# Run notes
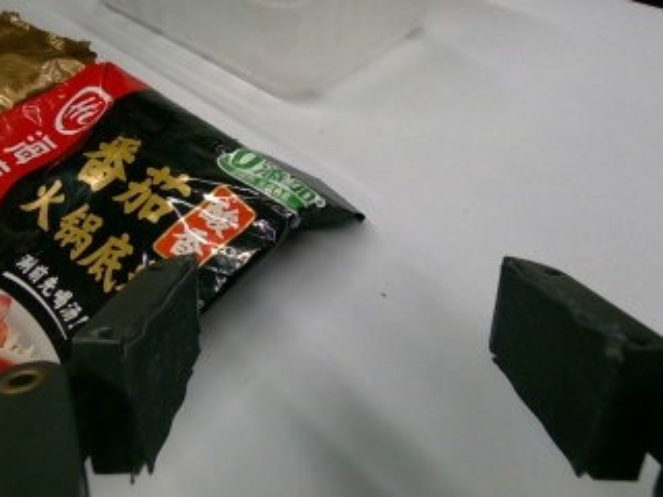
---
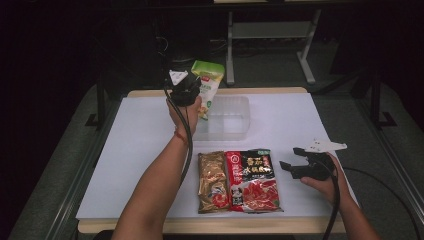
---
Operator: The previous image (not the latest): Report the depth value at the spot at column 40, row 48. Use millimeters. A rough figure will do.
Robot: about 210 mm
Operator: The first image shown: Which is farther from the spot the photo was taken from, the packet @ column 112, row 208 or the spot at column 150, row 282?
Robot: the packet @ column 112, row 208
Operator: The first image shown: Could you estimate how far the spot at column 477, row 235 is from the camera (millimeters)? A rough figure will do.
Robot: about 187 mm
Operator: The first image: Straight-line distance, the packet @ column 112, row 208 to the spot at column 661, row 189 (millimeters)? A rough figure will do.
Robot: about 226 mm
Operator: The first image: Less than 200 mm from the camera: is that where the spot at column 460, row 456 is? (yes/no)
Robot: yes
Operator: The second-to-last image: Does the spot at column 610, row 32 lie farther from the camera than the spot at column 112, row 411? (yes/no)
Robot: yes
